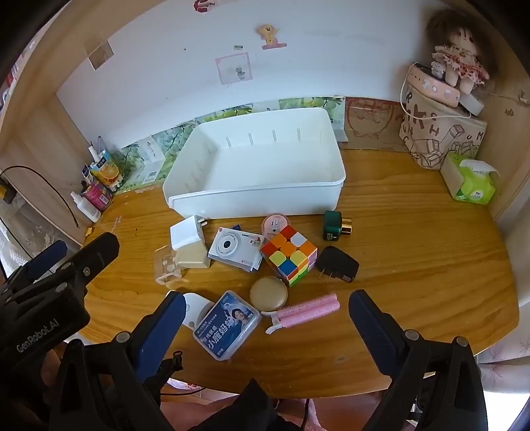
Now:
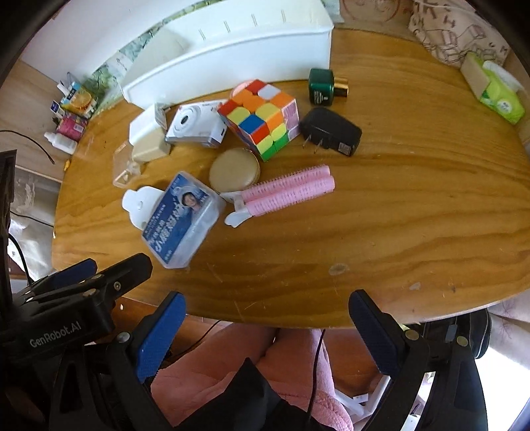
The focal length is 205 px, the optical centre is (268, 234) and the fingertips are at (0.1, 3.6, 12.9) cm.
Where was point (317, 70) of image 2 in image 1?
[329, 213]
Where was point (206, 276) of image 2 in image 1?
[246, 366]
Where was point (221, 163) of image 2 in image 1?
[260, 288]
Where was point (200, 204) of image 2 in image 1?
[247, 319]
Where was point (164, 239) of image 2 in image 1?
[217, 340]
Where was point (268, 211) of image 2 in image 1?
[294, 324]
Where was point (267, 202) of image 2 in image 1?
[295, 319]
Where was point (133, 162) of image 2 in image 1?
[174, 264]
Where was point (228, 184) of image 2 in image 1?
[266, 304]
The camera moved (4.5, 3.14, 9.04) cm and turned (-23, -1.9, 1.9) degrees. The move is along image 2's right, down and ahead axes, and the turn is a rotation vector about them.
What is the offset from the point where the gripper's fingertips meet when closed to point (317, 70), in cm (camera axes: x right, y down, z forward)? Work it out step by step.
In image 1: (329, 213)
Lens distortion: too large to triangulate
Depth ≈ 16.2 cm
Right of the camera ≈ 5.2 cm
Down from the camera ≈ -17.5 cm
From the fingertips = (right, down, depth) − fingertips = (5.2, -17.5, 16.2) − (0.1, 3.6, 12.9) = (5.1, -21.1, 3.3) cm
Would closing now pinch that exact spot? no
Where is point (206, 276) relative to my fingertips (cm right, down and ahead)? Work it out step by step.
In image 1: (246, 366)
Lens distortion: significant, but it mostly cancels in the depth
With the camera's turn undone = (246, 366) rotated by (23, 1.9, -1.9) degrees = (258, 270)
Shift in x = 258 − 206 = 52 px
Pixels from centre = 258 − 268 = -10 px
Depth = (focal length × move right − pixels from centre × move ahead) ÷ shift = (205 × 4.5 − (-10) × 9.04) ÷ 52 = (922.5 − (-90.4)) ÷ 52 = 1012.9 ÷ 52 = 19.5 cm
Right of the camera ≈ -6.1 cm
Down from the camera ≈ 4.1 cm
From the fingertips = (right, down, depth) − fingertips = (-6.1, 4.1, 19.5) − (0.1, 3.6, 12.9) = (-6.2, 0.5, 6.6) cm
Would closing now pinch that exact spot? no
